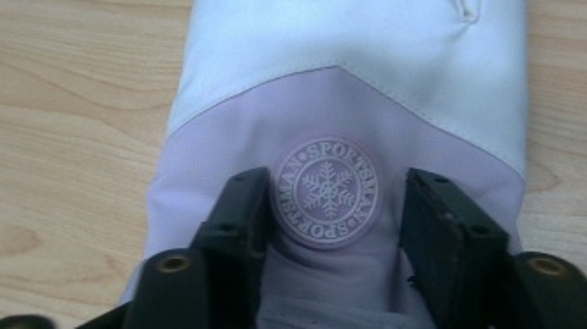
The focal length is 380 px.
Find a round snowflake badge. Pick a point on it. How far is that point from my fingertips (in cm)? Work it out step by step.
Where the fingertips would meet: at (328, 206), depth ≈ 11.2 cm
Round snowflake badge: at (327, 189), depth ≈ 9.6 cm
Forward = object depth - fingertip depth = 9.6 - 11.2 = -1.6 cm
Right of the fingertips ≈ -0.1 cm
Down from the fingertips ≈ -0.5 cm
Total distance = √(forward² + right² + down²) = √((-1.6)² + (-0.1)² + (-0.5)²) = 1.7 cm
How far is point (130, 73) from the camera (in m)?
0.16
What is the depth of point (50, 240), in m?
0.14
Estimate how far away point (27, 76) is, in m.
0.17
